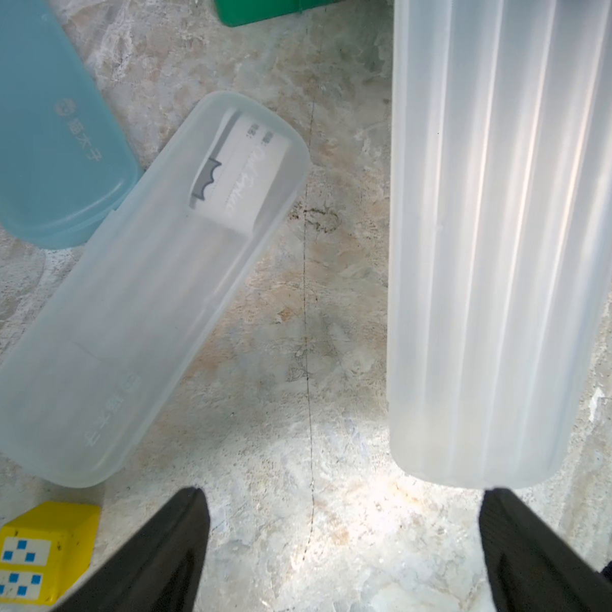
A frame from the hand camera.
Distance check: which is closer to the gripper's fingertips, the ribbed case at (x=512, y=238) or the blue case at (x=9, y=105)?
The ribbed case.
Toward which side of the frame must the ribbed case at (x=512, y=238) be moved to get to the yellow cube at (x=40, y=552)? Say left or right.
Left.
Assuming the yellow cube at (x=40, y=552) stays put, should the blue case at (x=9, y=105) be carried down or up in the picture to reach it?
Down.
